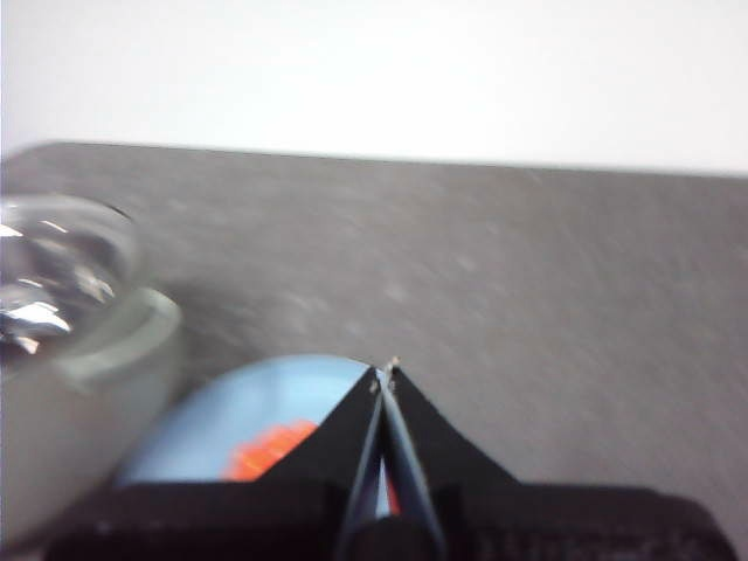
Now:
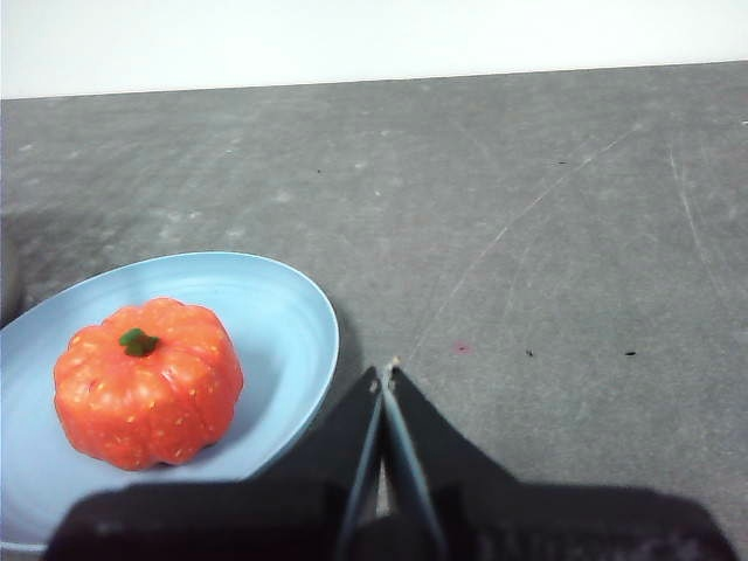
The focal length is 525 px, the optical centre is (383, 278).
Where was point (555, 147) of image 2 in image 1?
[661, 270]
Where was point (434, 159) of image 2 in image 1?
[539, 268]
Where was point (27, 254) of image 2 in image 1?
[181, 326]
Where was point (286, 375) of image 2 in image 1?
hidden
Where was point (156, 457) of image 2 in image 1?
out of view
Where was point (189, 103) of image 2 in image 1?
[315, 171]
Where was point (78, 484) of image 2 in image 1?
out of view
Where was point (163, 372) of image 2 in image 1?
hidden
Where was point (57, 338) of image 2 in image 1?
[213, 422]
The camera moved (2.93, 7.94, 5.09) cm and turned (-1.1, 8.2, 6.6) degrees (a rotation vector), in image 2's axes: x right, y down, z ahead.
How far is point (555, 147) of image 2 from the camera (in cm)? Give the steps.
Match in image 1: (661, 270)
Lens distortion: small
Corrected for the turn = (661, 270) rotated by (1.1, -8.2, -6.6) degrees = (568, 235)
Parallax in y = 235 - 147 = 88 px
Pixels from centre = 235 - 278 = -43 px
Depth = (focal length · move down - pixels from centre · move ahead) / parallax = (525 · 7.94 - (-43) · 5.09) / 88 = (4168.5 - (-218.87)) / 88 = 4387.37 / 88 = 49.9 cm
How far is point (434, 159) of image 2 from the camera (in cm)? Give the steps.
Match in image 1: (539, 268)
Lens distortion: small
Corrected for the turn = (539, 268) rotated by (1.1, -8.2, -6.6) degrees = (458, 245)
Parallax in y = 245 - 159 = 86 px
Pixels from centre = 245 - 278 = -33 px
Depth = (focal length · move down - pixels from centre · move ahead) / parallax = (525 · 7.94 - (-33) · 5.09) / 86 = (4168.5 - (-167.97)) / 86 = 4336.47 / 86 = 50.4 cm
